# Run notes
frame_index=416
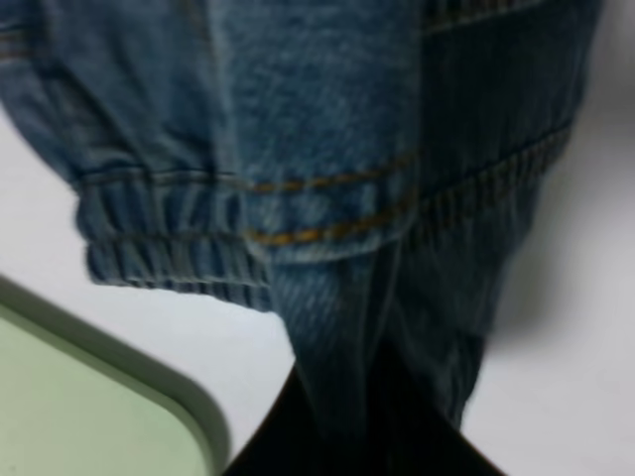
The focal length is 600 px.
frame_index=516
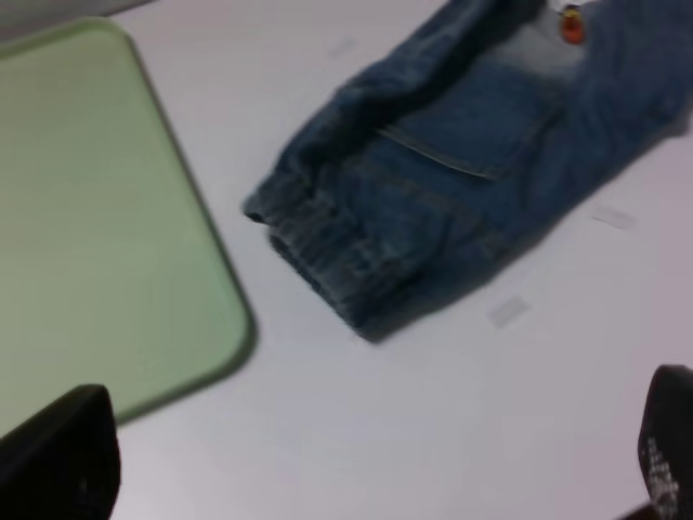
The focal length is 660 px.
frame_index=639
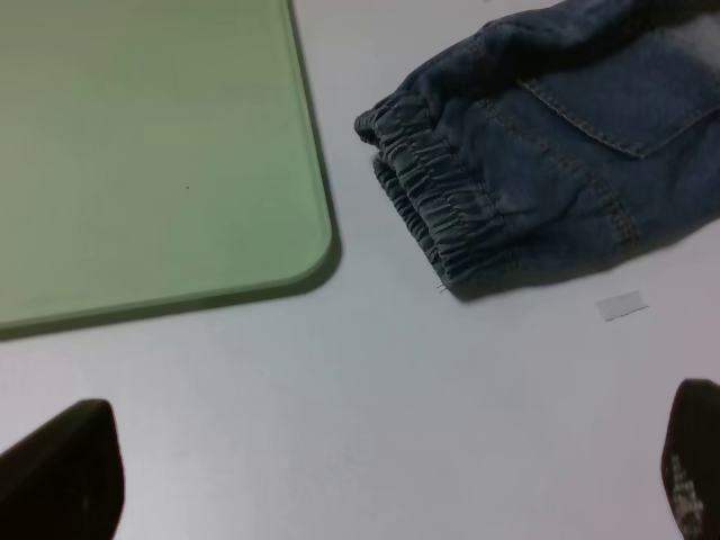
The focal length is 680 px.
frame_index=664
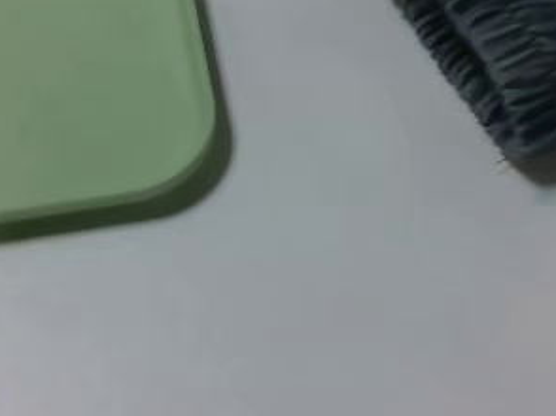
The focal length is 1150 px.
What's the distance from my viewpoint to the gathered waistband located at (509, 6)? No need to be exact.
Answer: about 0.42 meters
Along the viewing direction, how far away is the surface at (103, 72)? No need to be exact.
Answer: about 0.43 meters
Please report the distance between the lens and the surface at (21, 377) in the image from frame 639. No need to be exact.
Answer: about 0.38 meters
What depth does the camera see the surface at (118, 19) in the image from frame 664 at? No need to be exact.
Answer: about 0.45 meters
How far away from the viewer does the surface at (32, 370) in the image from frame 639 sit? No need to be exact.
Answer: about 0.38 meters
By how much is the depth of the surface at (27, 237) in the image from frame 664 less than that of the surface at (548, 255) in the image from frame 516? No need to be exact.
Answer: 0.07 meters
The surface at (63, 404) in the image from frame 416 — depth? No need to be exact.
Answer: about 0.28 meters
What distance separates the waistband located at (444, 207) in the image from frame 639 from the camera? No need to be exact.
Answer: about 0.40 meters
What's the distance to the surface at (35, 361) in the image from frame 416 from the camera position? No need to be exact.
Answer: about 0.28 meters
